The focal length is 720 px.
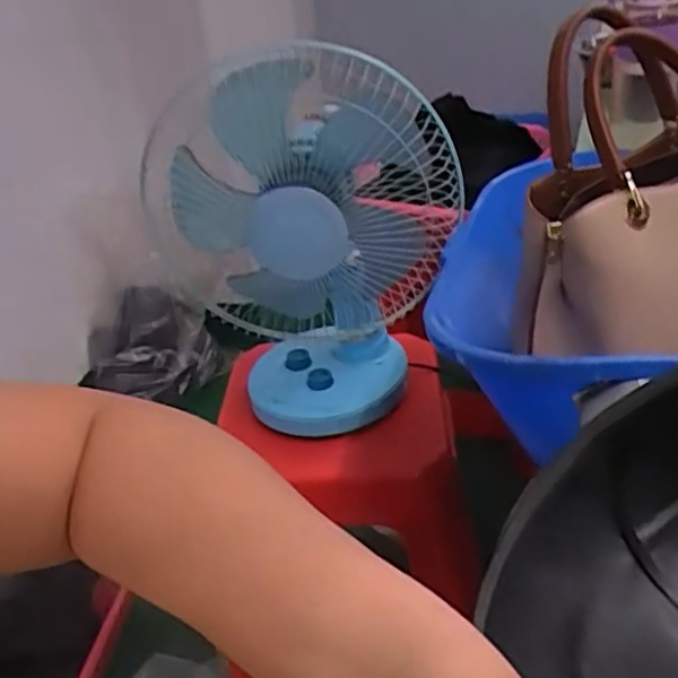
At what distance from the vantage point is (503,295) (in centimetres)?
80.3

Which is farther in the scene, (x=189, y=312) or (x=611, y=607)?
(x=189, y=312)

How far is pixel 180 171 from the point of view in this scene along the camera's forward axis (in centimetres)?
74.5

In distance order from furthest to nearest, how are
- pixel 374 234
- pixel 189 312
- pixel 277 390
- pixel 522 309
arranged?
pixel 189 312 > pixel 277 390 > pixel 374 234 > pixel 522 309

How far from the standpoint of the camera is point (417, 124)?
651 mm

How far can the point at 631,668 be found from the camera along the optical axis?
0.290 m

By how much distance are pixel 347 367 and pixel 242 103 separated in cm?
37.8

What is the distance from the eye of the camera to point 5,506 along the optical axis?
0.308 metres

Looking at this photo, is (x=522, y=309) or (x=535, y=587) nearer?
(x=535, y=587)

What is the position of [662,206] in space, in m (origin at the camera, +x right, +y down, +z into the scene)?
(0.255, -0.105, 0.570)

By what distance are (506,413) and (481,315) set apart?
204mm

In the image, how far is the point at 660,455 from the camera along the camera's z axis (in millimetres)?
314

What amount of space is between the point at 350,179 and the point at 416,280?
0.129 metres

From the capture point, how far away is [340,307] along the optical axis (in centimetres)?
81.6

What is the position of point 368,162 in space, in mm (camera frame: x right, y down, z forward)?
(29, -169, 691)

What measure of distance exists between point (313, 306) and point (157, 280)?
0.954 metres

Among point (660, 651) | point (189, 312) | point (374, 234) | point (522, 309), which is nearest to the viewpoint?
point (660, 651)

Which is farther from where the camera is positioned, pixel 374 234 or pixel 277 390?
pixel 277 390

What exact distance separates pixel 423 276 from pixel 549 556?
1.551 ft

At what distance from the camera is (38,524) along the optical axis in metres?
0.317

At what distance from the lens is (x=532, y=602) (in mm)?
309

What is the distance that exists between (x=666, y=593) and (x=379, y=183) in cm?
51.1

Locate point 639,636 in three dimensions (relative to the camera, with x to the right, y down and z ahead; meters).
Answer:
(0.123, 0.122, 0.296)
